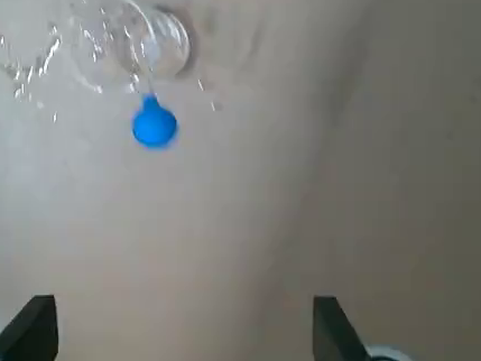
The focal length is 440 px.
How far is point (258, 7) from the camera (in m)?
0.485
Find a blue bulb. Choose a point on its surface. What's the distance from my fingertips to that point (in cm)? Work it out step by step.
Where the fingertips would meet: pixel (188, 300), depth ≈ 15.6 cm
Blue bulb: pixel (155, 123), depth ≈ 32.3 cm
Ahead = object depth - fingertip depth = 32.3 - 15.6 = 16.7 cm
Right of the fingertips ≈ -3.4 cm
Down from the fingertips ≈ -7.3 cm
Distance = sqrt(ahead^2 + right^2 + down^2) = sqrt(16.7^2 + (-3.4)^2 + (-7.3)^2) = 18.5 cm
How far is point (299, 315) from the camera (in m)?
0.550
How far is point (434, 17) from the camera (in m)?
0.447
